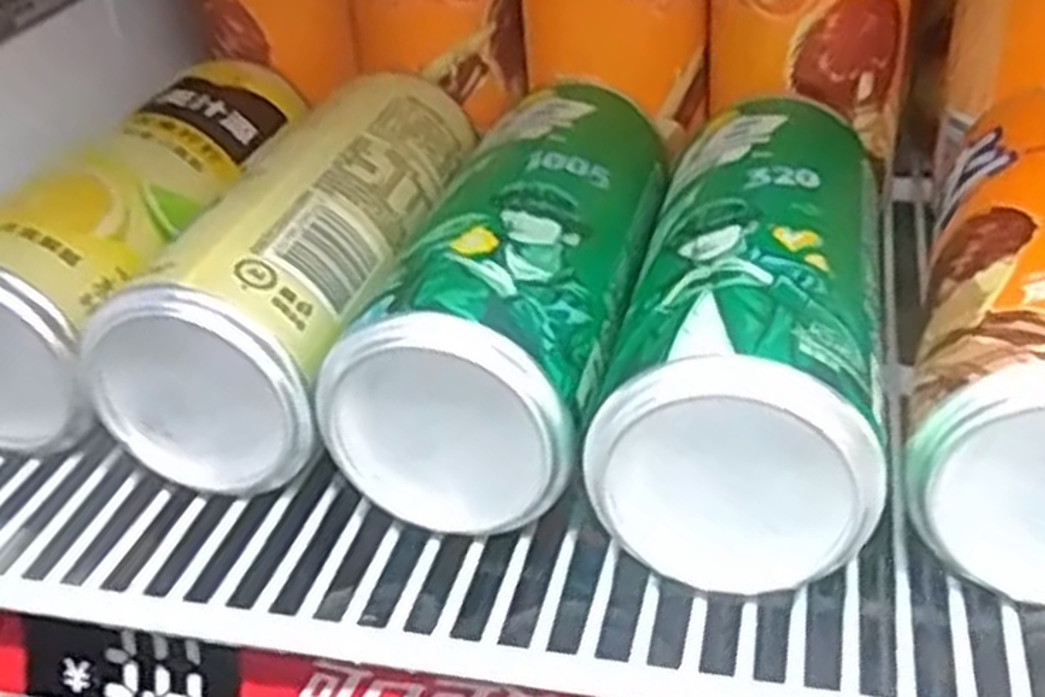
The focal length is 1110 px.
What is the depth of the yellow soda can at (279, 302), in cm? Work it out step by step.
Opposite edges: (383, 74), (170, 482)
Real size ≈ 12.2 cm
Size in the image = √((383 - 170)² + (482 - 74)²) = 460 px
Distance from the camera = focal length × real size / size in the image = 1110 × 12.2 / 460 = 29.4 cm
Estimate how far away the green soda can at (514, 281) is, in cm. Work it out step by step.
Opposite edges: (575, 80), (427, 532)
Real size ≈ 12.0 cm
Size in the image = √((575 - 427)² + (532 - 80)²) = 476 px
Distance from the camera = focal length × real size / size in the image = 1110 × 12.0 / 476 = 28.0 cm
